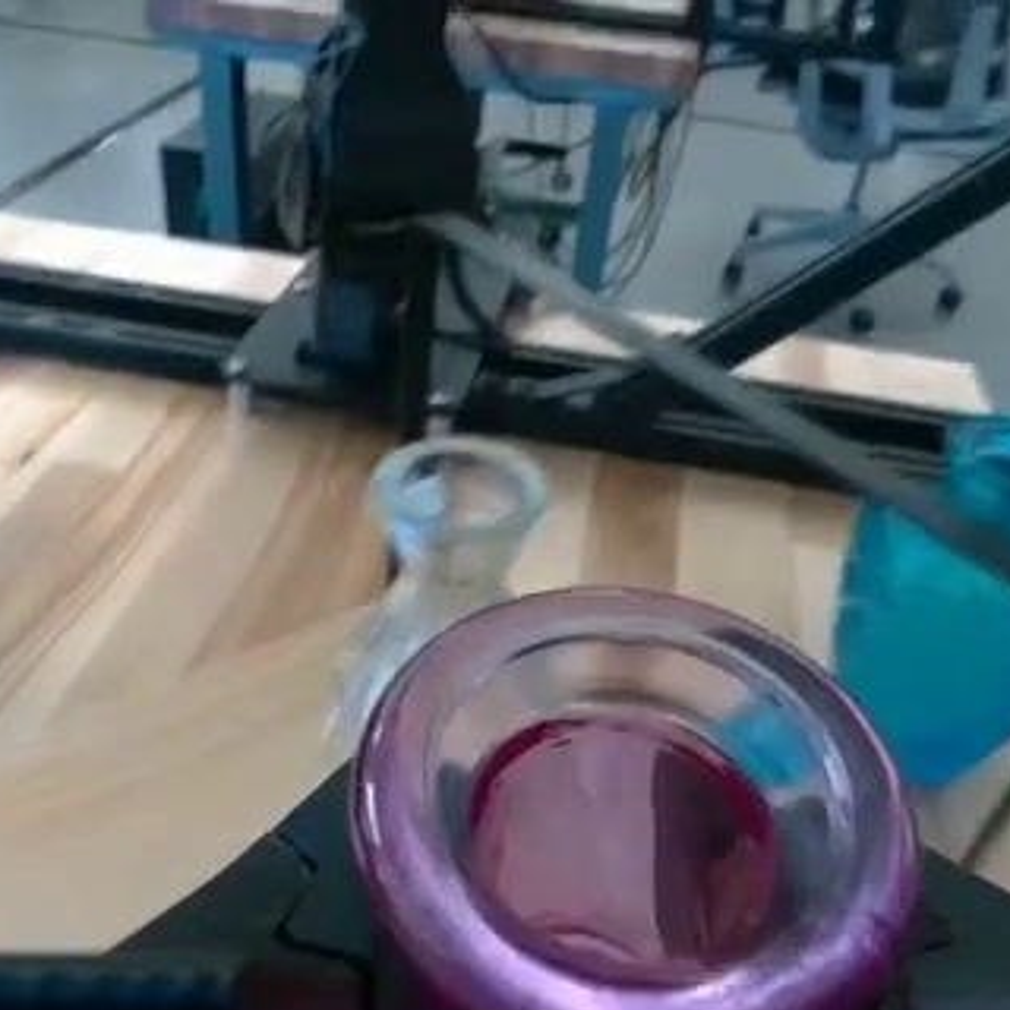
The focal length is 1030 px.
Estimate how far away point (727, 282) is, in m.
2.920
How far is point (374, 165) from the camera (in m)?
0.453
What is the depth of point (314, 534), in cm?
46.2
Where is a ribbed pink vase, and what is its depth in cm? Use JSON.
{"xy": [635, 822], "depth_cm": 7.6}
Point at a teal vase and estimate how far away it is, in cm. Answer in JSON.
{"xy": [957, 658], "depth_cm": 33.1}
